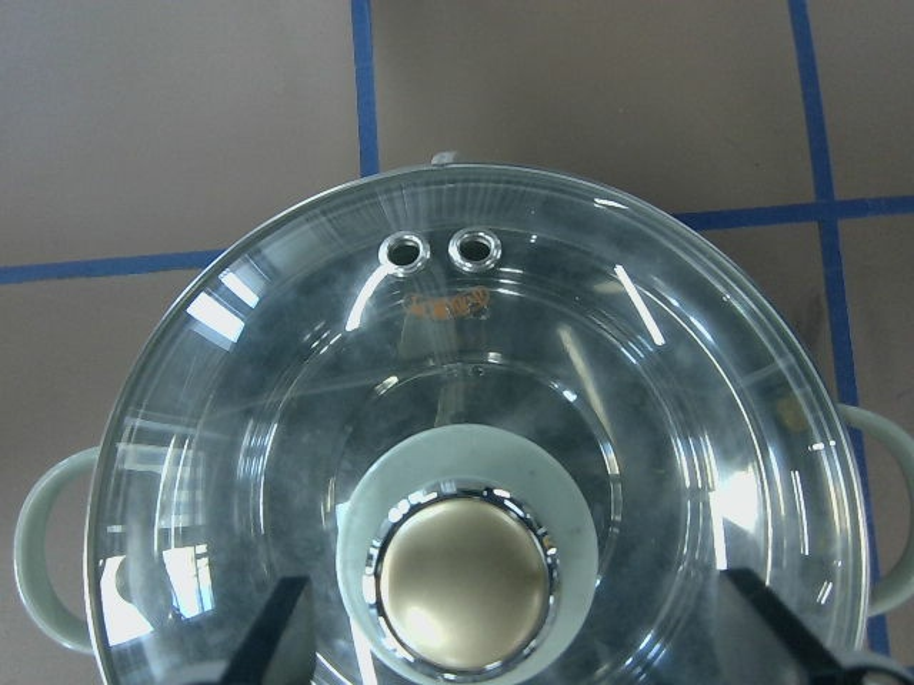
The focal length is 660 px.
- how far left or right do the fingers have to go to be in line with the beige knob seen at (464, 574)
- My estimate is 1.1 cm to the left.
